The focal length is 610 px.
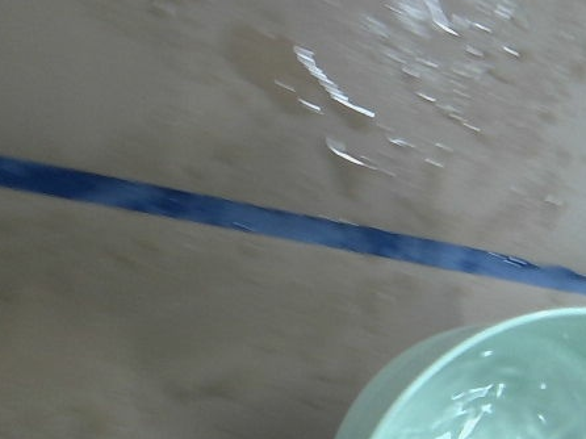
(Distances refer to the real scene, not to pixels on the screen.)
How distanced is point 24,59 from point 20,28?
0.010 meters

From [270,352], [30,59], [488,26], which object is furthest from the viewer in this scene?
[488,26]

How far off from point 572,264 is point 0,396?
219 mm

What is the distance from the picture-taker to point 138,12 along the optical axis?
204 mm

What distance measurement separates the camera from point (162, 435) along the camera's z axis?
206 mm

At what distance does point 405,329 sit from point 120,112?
0.129 meters

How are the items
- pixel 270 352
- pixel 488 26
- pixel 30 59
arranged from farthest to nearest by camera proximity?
pixel 488 26
pixel 270 352
pixel 30 59

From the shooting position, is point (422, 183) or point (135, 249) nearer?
point (135, 249)

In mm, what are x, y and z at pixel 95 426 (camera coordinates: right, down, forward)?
(-65, 68, 199)

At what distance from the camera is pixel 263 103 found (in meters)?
0.216

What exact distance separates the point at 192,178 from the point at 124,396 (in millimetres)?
76

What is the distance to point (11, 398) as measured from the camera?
0.631 ft

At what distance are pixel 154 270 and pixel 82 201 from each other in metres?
0.032

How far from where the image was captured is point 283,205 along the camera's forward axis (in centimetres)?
21.8

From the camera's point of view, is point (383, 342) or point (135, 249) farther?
point (383, 342)

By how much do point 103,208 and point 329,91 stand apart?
90 millimetres

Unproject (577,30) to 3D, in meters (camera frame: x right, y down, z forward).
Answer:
(0.118, -0.078, 0.254)

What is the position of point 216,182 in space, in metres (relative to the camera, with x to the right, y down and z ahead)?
(-0.027, -0.013, 0.211)

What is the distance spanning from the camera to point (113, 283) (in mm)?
201

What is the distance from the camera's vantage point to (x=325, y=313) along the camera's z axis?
22.2 cm

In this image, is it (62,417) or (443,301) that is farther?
(443,301)

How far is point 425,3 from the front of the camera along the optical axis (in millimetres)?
234

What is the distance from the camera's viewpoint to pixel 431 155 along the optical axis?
23.5 centimetres
